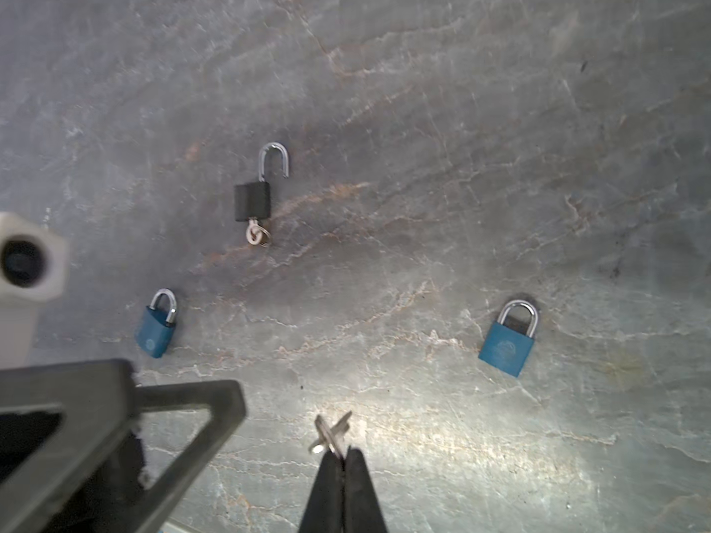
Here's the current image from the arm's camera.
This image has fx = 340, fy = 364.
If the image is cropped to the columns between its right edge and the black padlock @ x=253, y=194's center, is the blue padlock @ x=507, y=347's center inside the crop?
yes
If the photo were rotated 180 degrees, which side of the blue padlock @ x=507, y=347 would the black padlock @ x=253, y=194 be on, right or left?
right
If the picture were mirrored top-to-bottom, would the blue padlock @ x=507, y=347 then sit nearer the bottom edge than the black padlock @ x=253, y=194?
no
